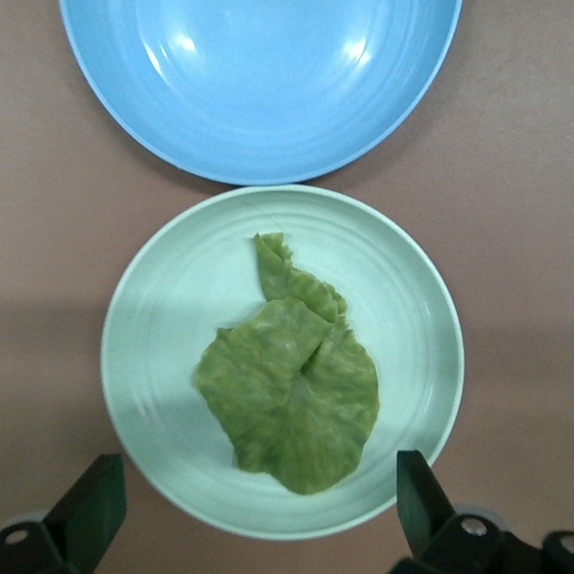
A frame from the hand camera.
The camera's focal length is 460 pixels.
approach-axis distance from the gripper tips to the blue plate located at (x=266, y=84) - 0.101 meters
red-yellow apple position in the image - Can't see any red-yellow apple
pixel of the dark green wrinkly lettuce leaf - (x=292, y=383)
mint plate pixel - (x=146, y=347)
